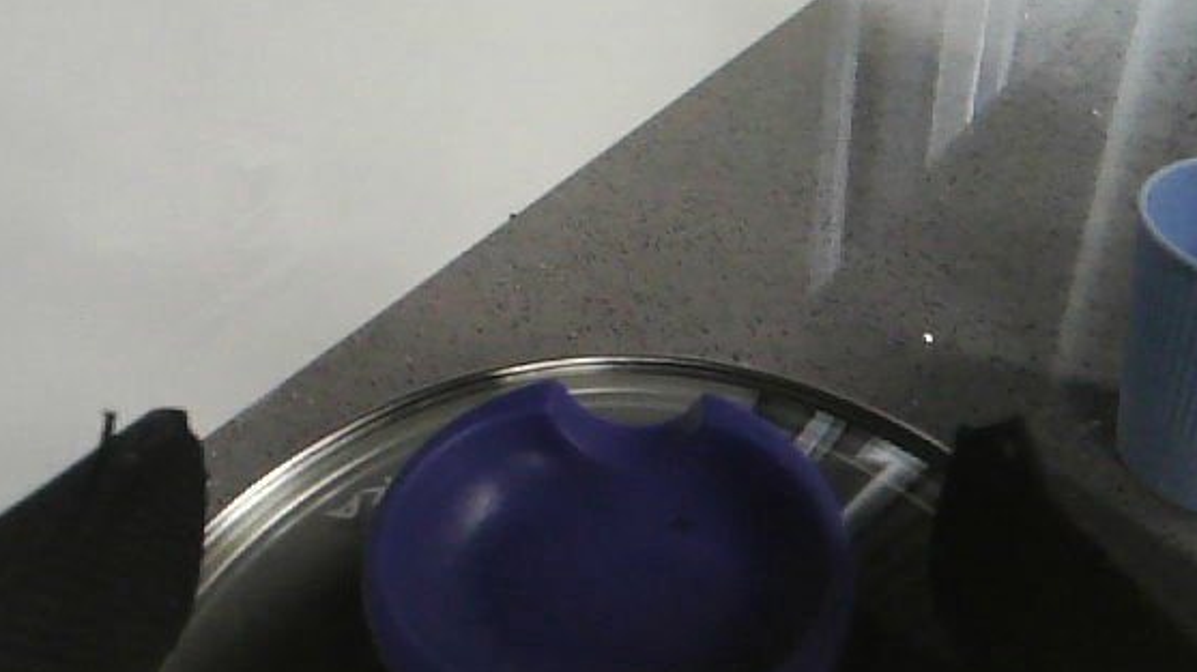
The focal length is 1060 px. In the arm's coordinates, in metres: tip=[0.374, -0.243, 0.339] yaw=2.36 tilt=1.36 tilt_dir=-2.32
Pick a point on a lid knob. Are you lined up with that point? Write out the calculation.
Lid knob: pixel (609, 567)
Where the gripper would land, going straight down: (599, 659)
Gap right in the image ≈ 0.002 m
Gap up in the image ≈ 0.013 m
Image right, in the arm's axes = (cos(yaw), sin(yaw)) = (cos(2.36), sin(2.36)) = (-0.710, 0.704)
Image up, in the arm's axes = (-sin(yaw), cos(yaw)) = (-0.704, -0.710)
Move = gap right × image right + gap up × image up = 0.002 × (-0.710, 0.704) + 0.013 × (-0.704, -0.710) = (-0.011, -0.008) m
Target = tip + move = (0.374, -0.243) + (-0.011, -0.008) = (0.363, -0.251) m
Length of the move = √((-0.011)² + (-0.008)²) = 0.014 m
Lined up (within 0.02 m)? 0.014 < 0.02, so yes
